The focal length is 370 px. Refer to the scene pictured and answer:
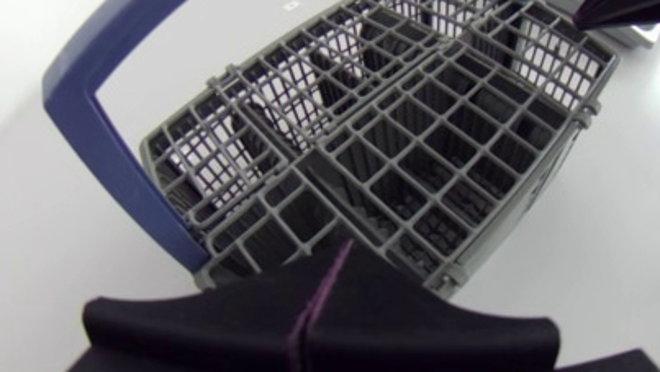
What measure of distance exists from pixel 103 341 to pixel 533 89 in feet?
0.599

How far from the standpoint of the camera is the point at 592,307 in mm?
192

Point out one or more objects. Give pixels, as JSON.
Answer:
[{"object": "basket", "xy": [398, 156]}]

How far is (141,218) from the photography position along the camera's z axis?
10.5 centimetres

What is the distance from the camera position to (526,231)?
0.750 feet

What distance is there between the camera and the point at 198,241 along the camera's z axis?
0.139 m

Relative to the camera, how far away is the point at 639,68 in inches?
10.71

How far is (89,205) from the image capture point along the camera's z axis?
0.322 metres

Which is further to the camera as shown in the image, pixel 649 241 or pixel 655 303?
pixel 649 241

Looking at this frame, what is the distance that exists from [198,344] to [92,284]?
0.320m

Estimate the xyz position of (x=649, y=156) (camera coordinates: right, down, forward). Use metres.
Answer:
(0.268, -0.019, 0.227)

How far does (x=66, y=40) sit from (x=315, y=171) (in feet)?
1.930

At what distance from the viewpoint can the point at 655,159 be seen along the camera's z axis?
22.5 cm

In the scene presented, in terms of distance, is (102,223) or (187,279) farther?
(102,223)

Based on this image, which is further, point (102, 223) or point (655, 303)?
point (102, 223)

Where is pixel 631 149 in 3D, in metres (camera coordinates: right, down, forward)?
(0.251, -0.025, 0.235)

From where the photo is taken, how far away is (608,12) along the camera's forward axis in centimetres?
12.8

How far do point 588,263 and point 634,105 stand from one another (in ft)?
0.565
